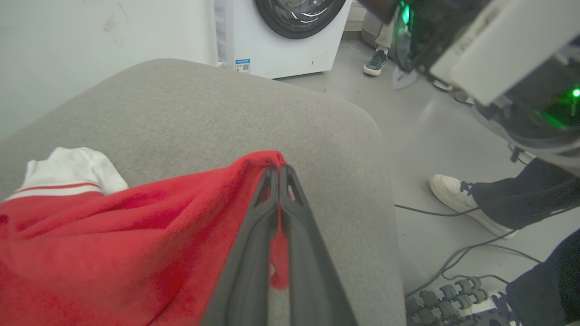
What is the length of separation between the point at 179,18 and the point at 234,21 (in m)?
0.309

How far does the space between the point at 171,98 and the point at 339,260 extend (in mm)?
335

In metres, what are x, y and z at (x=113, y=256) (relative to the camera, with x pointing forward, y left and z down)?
(0.157, 0.129, 0.074)

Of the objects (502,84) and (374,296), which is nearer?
(502,84)

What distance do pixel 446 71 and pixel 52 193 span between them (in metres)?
0.317

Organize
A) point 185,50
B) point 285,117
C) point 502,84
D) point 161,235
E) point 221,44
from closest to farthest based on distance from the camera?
point 502,84 → point 161,235 → point 285,117 → point 185,50 → point 221,44

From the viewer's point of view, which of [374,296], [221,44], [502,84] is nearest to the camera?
[502,84]

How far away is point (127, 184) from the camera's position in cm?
22.0

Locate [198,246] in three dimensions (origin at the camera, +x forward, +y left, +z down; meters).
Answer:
(0.177, 0.073, 0.073)

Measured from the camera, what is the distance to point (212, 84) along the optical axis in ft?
1.325

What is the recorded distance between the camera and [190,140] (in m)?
0.282

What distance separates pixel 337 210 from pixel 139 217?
19.4 cm

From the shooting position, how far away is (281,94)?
1.390 ft

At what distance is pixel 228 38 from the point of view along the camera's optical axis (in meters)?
0.887

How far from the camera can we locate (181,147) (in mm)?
269

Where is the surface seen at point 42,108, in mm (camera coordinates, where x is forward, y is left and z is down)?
(465, 553, -107)

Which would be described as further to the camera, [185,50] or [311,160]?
[185,50]

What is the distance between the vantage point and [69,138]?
0.845 feet

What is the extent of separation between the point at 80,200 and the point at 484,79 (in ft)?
0.987

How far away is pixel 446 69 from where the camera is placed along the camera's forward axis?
93 mm

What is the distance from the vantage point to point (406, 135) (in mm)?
1125

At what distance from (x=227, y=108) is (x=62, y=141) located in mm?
208

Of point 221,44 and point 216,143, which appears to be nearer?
point 216,143
